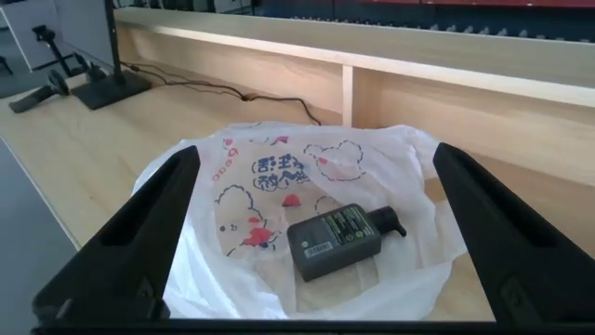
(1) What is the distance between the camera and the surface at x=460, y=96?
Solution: about 47.3 cm
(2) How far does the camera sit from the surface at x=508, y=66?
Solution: about 34.5 cm
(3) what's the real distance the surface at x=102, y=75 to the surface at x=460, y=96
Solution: about 100.7 cm
